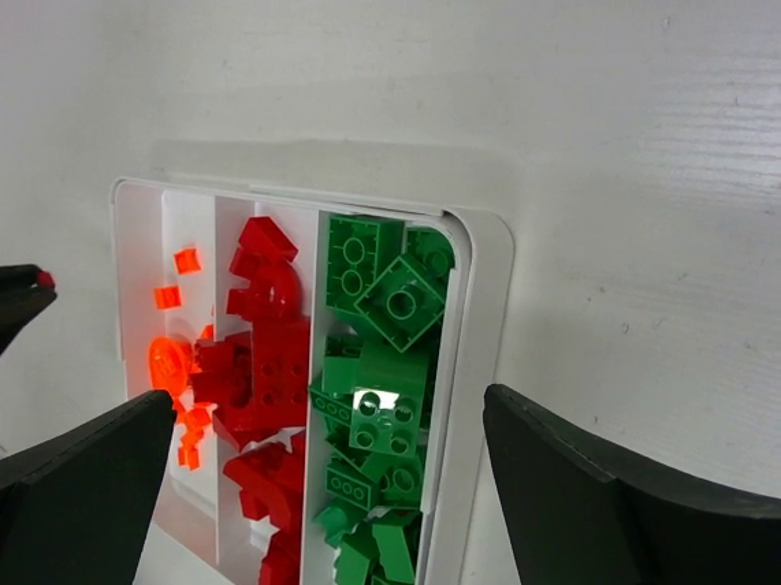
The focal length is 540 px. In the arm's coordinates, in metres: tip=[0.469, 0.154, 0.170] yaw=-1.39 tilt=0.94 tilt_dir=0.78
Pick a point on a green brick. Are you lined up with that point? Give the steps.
Green brick: at (402, 304)
Where the gripper would land if it went straight down: (512, 334)
Offset right in the image ≈ -0.036 m
Offset up in the image ≈ 0.017 m
Image right, in the arm's axes = (cos(yaw), sin(yaw)) = (cos(-1.39), sin(-1.39)) = (0.180, -0.984)
Image up, in the arm's axes = (-sin(yaw), cos(yaw)) = (0.984, 0.180)
Move = offset right * image right + offset up * image up = -0.036 * (0.180, -0.984) + 0.017 * (0.984, 0.180) = (0.010, 0.038) m
Goal = tip + move = (0.469, 0.154) + (0.010, 0.038) = (0.479, 0.192) m
Length of the move = sqrt(0.010^2 + 0.038^2) = 0.039 m
Lined up (within 0.02 m)? 0.039 >= 0.02, so no
